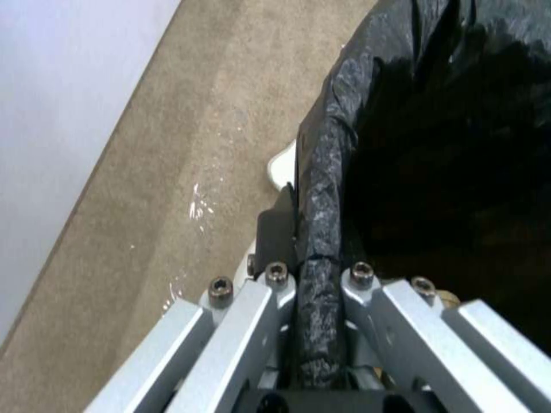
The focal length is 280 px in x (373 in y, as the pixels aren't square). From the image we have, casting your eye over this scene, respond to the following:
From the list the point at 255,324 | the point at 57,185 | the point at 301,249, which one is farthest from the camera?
the point at 57,185

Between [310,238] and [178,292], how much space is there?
405 mm

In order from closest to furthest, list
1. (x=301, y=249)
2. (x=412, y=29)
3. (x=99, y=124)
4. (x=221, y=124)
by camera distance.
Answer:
(x=301, y=249) → (x=412, y=29) → (x=99, y=124) → (x=221, y=124)

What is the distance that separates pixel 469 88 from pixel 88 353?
500 millimetres

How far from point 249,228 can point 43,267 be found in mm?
323

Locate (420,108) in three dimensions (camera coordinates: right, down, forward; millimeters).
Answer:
(86, -44, 165)

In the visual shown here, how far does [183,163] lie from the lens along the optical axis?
0.54m

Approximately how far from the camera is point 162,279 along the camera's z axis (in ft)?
1.50

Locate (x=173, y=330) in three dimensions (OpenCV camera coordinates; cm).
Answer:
(-2.7, 2.5, 7.4)

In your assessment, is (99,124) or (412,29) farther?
(99,124)

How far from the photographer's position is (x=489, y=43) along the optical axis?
5.86 inches

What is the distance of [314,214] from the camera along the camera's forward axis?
104 mm

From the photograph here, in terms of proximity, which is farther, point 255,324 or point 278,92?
point 278,92

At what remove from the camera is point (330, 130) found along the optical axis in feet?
0.39

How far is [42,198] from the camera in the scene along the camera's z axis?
1.290ft

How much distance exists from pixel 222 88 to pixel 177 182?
20.8 cm

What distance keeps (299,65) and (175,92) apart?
303mm

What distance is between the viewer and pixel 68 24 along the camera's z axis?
0.37 metres

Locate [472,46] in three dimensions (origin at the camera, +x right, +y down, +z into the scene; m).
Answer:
(0.106, -0.065, 0.150)

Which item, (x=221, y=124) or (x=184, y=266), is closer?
(x=184, y=266)

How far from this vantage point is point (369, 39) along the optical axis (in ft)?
0.44

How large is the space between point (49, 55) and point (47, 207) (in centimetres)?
16.0

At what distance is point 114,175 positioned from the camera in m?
0.51
